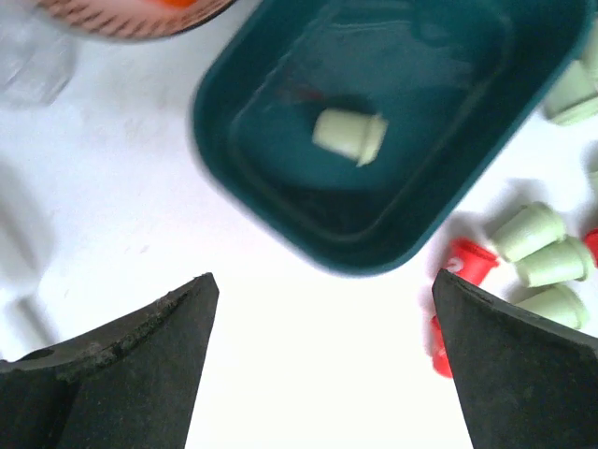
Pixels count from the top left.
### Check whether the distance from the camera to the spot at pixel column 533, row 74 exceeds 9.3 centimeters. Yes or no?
yes

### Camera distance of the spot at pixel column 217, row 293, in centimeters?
approximately 14.7 centimeters

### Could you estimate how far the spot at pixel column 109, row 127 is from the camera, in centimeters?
approximately 27.0 centimeters

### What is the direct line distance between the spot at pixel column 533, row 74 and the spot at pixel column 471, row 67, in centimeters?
approximately 4.9 centimeters

